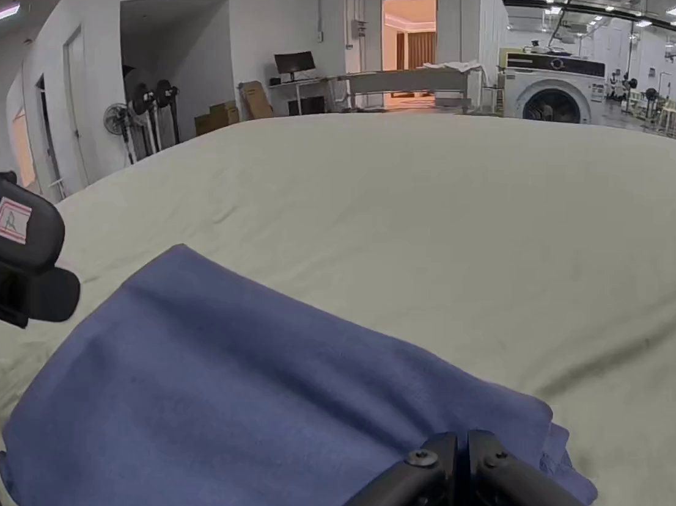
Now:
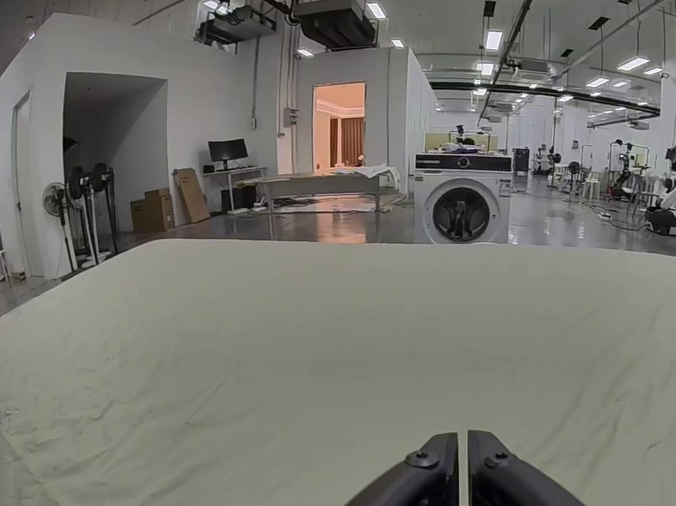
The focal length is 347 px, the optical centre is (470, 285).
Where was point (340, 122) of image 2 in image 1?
[407, 37]
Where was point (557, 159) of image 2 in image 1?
[633, 84]
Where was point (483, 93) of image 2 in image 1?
[557, 12]
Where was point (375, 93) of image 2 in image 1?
[447, 5]
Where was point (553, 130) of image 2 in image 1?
[629, 56]
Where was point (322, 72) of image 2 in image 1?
out of view
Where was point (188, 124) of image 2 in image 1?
[252, 40]
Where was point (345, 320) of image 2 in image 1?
[497, 150]
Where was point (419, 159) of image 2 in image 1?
[511, 57]
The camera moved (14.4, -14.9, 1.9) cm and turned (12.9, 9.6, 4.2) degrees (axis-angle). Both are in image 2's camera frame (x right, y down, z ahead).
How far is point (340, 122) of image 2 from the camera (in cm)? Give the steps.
Match in image 1: (407, 37)
Lens distortion: too large to triangulate
Depth: about 659.2 cm
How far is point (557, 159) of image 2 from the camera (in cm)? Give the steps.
Match in image 1: (633, 84)
Lens distortion: too large to triangulate
Depth: about 728.9 cm
